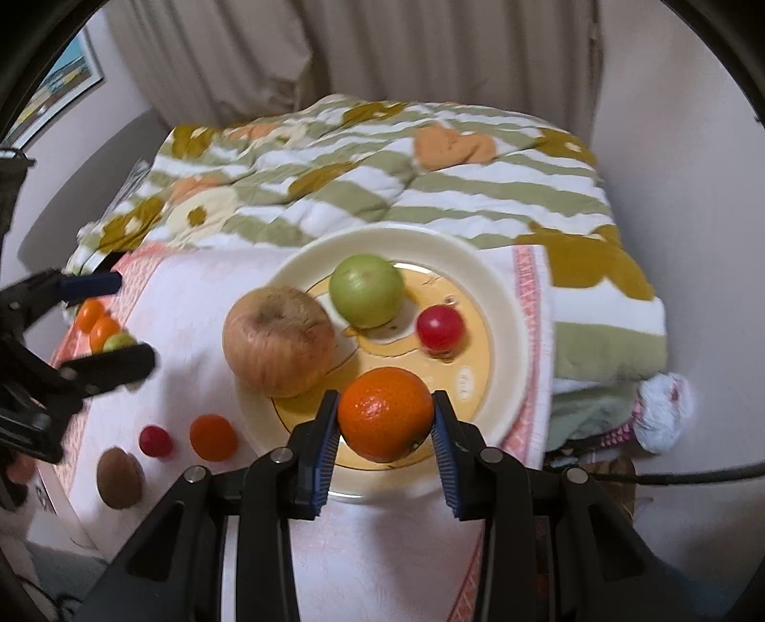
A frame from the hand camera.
1. In relation to the cream plate seen at [497, 287], is the green fruit seen at [367, 290] right or left in the image?
left
2. With the brown apple as reference, answer right or left: where is the cream plate seen at [497, 287] in the image?
right
3. Hey, quick question: would the green fruit seen at [367, 290] be too wide for the gripper if the fingers open to 2 cm?
yes
4. Horizontal position check: is the small red fruit seen at [440, 327] right or left of the brown apple in the image?
right
